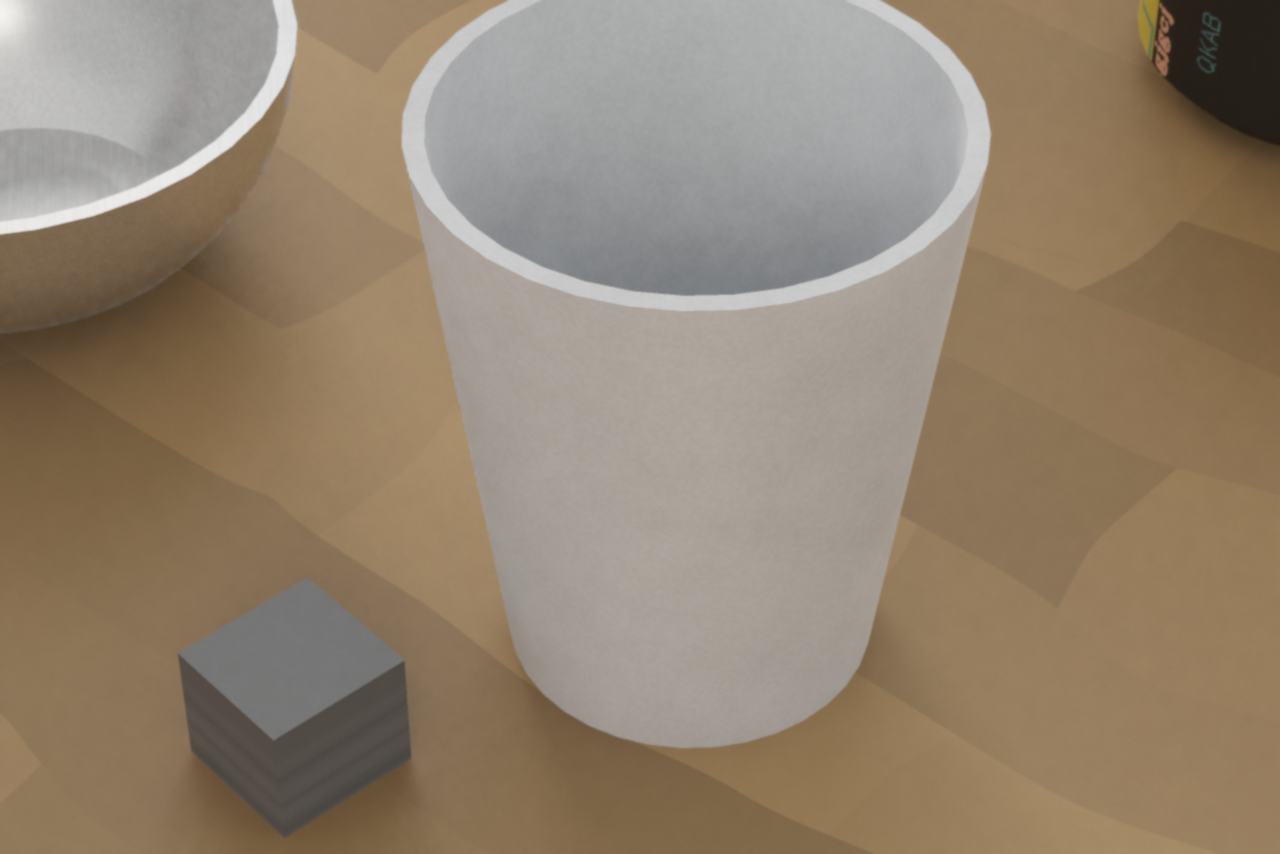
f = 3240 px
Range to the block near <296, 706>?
Approximately 45.7 centimetres.
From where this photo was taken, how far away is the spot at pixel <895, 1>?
Approximately 62.6 centimetres.
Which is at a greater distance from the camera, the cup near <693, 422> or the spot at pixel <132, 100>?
The spot at pixel <132, 100>.
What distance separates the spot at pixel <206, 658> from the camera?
Approximately 46.5 centimetres.
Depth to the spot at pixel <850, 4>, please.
Approximately 46.0 centimetres.
